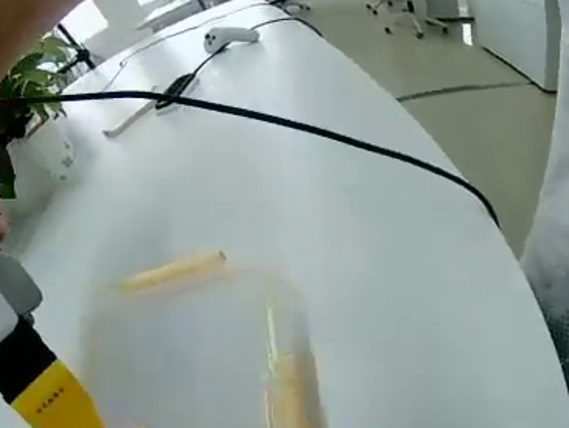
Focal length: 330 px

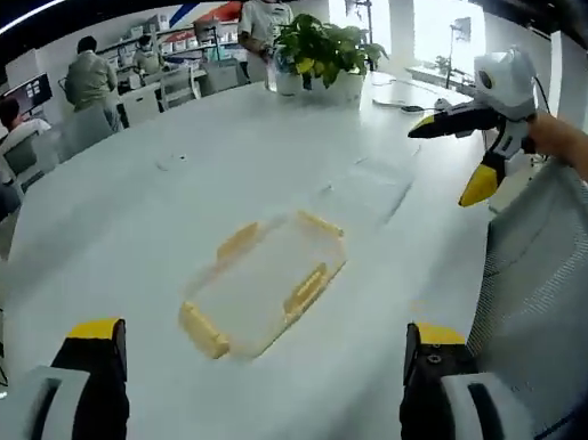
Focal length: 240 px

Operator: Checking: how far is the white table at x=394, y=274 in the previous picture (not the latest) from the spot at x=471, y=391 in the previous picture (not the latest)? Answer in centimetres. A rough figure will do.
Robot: 9 centimeters
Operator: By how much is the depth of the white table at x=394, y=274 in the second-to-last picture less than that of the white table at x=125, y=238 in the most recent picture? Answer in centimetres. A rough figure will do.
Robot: 9 centimeters
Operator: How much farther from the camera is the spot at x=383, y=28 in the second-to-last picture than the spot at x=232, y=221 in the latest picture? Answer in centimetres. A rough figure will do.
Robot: 232 centimeters
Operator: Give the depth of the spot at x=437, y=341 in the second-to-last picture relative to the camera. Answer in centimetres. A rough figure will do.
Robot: 17 centimeters
